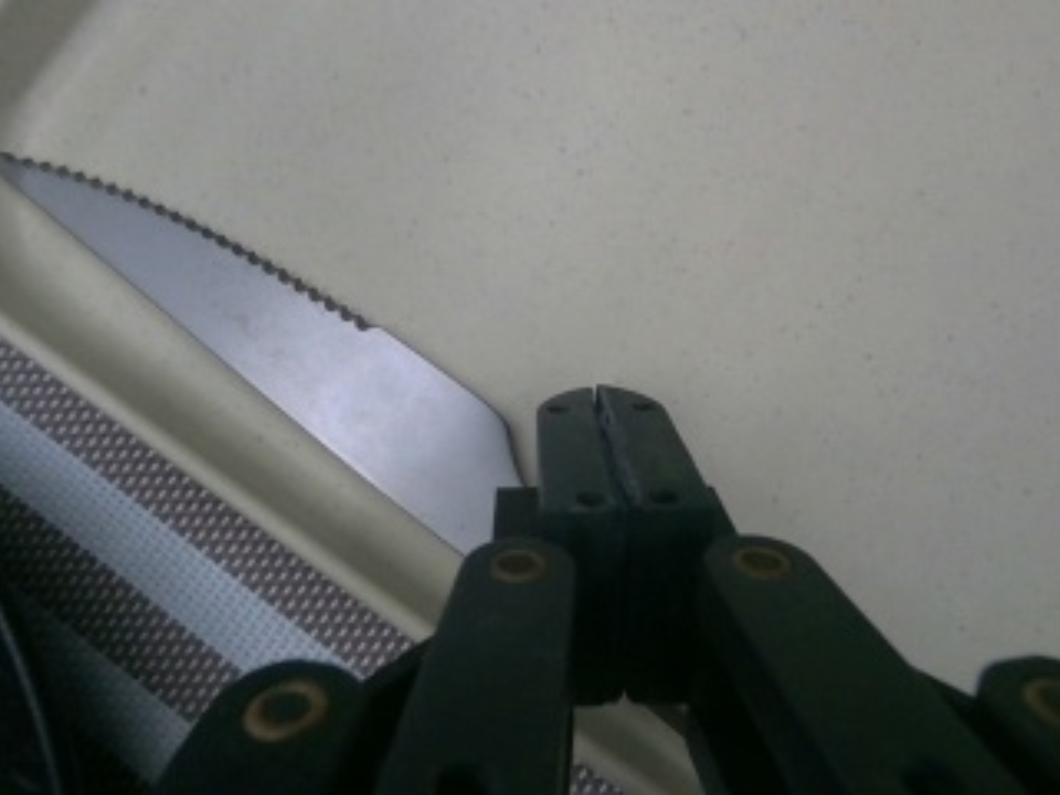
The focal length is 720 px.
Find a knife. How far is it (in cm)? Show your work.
Pixel: (266, 342)
Endpoints: (228, 363), (298, 278)
Apparent span = sqrt((298 - 228)^2 + (363 - 278)^2) = 110 px
Actual span: about 1.8 cm
Depth = focal length * actual span / apparent span = 720 * 1.8 / 110 = 11.8 cm
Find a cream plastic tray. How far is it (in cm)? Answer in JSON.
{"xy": [866, 250], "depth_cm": 12.1}
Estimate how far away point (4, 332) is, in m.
0.117
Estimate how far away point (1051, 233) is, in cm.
12.0
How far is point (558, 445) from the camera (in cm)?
8.6
